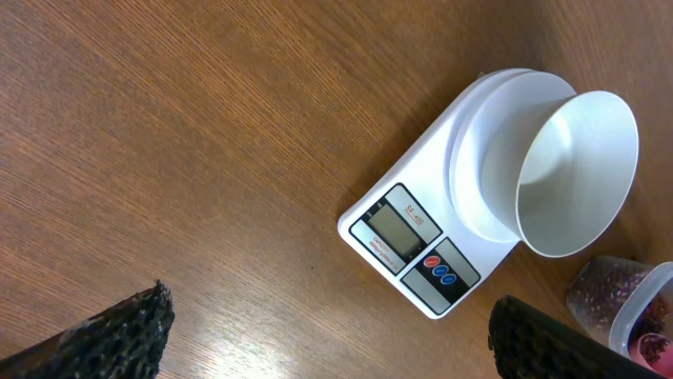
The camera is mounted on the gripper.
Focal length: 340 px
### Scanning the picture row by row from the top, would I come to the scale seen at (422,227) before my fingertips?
Yes.

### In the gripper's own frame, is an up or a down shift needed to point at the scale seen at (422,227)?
Down.

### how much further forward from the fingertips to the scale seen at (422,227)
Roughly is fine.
17 centimeters.

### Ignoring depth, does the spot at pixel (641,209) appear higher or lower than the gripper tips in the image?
Higher.

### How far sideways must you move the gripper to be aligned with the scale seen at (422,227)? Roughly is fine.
Right by 7 centimeters.

